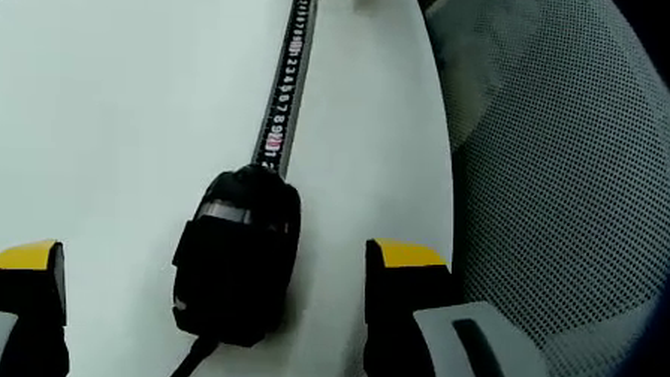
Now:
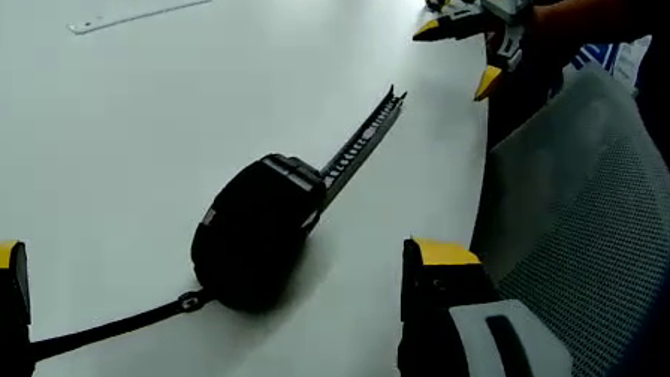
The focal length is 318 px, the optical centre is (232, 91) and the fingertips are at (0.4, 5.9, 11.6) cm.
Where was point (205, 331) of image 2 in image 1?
[230, 371]
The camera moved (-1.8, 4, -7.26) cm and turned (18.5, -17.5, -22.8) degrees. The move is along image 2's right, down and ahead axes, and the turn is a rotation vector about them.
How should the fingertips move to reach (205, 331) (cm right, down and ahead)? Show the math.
Same point in image 1: (230, 371)
Lens distortion: too large to triangulate
Depth ≈ 15.0 cm
Right of the camera ≈ -1.6 cm
Down from the camera ≈ 14.3 cm
From the fingertips = (right, down, depth) - fingertips = (-1.6, 14.3, 15.0) - (0.4, 5.9, 11.6) = (-2.0, 8.4, 3.4) cm
Between the fingers? no
